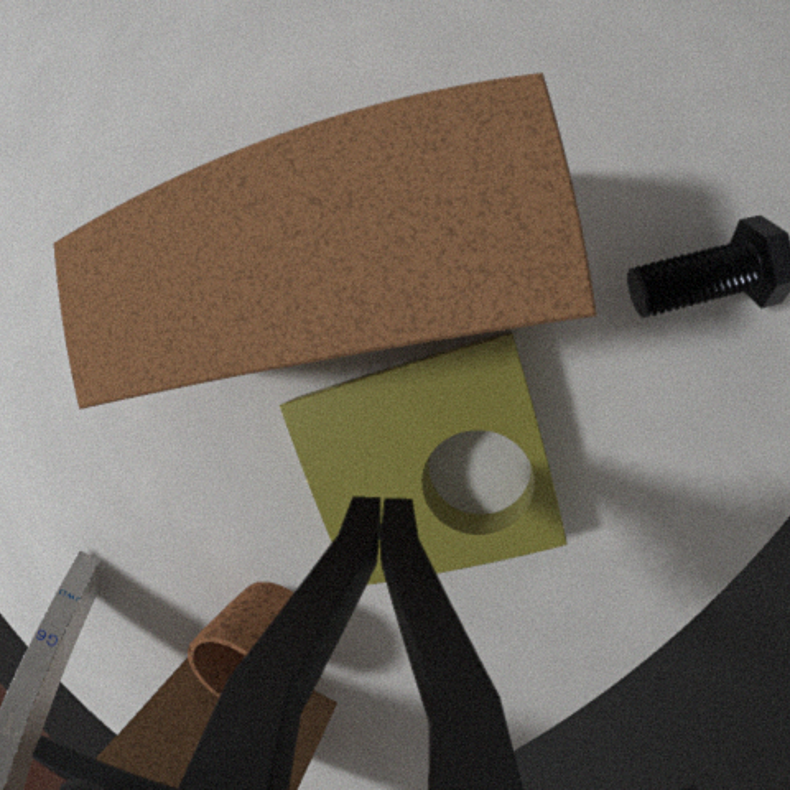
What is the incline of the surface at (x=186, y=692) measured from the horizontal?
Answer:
90°
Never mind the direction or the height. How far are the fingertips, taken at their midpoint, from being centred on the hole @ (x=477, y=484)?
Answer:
2.7 cm
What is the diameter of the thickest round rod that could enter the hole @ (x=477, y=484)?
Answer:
4.4 cm
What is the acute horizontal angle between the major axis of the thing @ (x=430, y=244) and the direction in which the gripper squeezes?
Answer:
12°
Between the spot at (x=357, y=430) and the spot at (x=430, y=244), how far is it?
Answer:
9.9 cm
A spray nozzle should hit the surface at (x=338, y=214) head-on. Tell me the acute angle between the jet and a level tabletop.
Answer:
90°
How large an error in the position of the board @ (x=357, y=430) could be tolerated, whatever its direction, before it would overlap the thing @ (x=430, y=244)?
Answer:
0.5 cm
